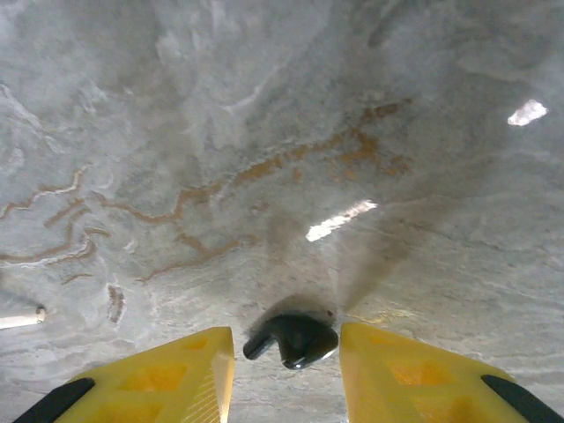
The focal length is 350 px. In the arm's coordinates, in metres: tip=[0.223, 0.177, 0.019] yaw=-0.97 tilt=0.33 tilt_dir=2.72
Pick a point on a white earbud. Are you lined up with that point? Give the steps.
White earbud: at (19, 319)
Going straight down, the gripper lands at: (287, 341)
Offset right in the picture ≈ -0.107 m
Offset up in the picture ≈ -0.025 m, ignoring height (the point only appears above the landing spot because of the viewpoint)
Picture right, in the arm's axes = (cos(yaw), sin(yaw)) = (cos(-0.97), sin(-0.97)) = (0.565, -0.825)
Picture up, in the arm's axes = (-sin(yaw), cos(yaw)) = (0.825, 0.565)
Move = offset right × picture right + offset up × picture up = -0.107 × (0.565, -0.825) + (-0.025) × (0.825, 0.565) = (-0.081, 0.074) m
Target = tip + move = (0.223, 0.177) + (-0.081, 0.074) = (0.142, 0.251) m
Distance to move = √((-0.081)² + 0.074²) = 0.110 m
Lined up (within 0.02 m)? 0.110 ≥ 0.02, so no
